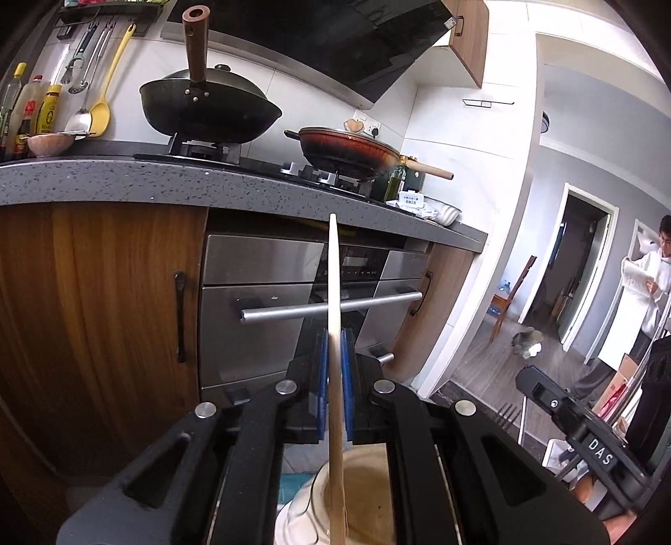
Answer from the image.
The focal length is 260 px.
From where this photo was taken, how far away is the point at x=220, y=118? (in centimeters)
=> Roughly 39.9 cm
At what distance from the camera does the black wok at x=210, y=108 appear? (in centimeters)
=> Roughly 36.4 cm
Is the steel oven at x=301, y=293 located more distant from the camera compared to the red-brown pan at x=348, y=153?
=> Nope
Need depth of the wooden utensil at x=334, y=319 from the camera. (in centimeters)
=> Roughly 12.8 cm
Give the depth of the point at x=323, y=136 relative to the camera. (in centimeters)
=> Roughly 62.2 cm
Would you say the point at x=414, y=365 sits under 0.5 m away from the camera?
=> Nope
